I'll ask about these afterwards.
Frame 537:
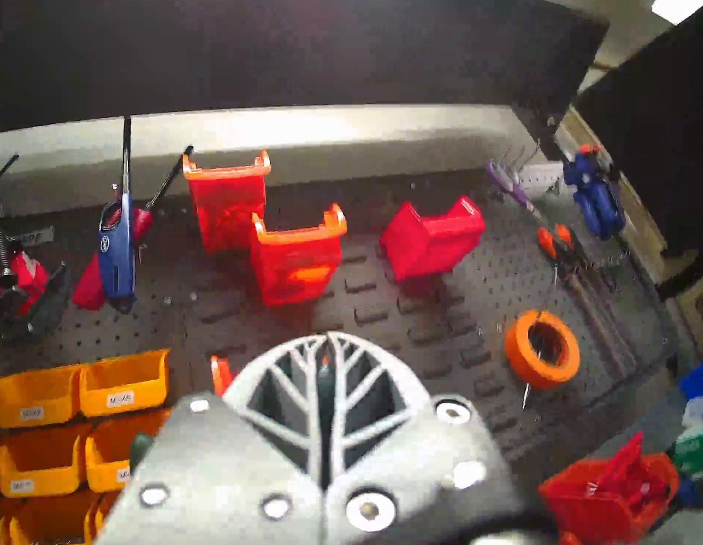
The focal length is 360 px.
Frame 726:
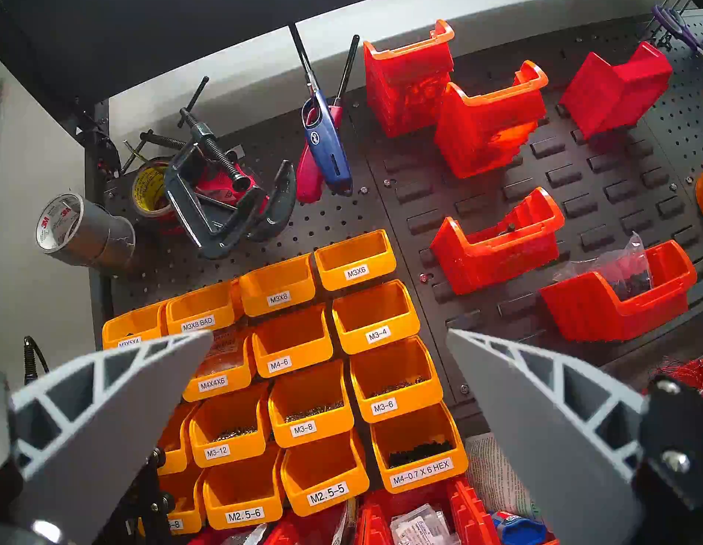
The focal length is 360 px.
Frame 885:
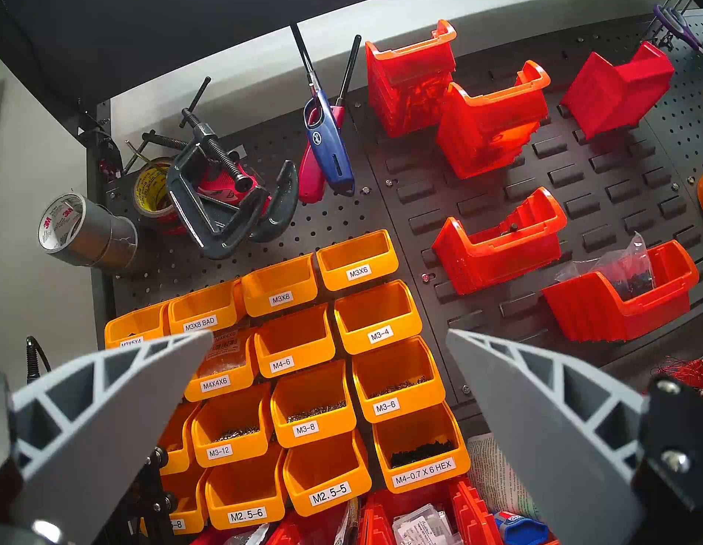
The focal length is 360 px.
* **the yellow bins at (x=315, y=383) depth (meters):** 0.471
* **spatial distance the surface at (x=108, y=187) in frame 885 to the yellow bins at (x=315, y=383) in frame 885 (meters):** 0.524
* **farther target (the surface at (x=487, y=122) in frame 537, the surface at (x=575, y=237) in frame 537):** surface at (x=487, y=122) in frame 537
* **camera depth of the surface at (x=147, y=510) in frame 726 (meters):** 0.333
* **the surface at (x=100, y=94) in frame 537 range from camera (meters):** 0.507
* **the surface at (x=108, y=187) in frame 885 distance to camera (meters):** 0.605
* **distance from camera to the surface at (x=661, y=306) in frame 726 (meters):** 0.313
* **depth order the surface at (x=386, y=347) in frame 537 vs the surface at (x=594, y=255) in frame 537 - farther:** surface at (x=594, y=255) in frame 537
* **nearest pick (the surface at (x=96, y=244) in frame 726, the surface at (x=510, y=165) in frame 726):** surface at (x=96, y=244) in frame 726
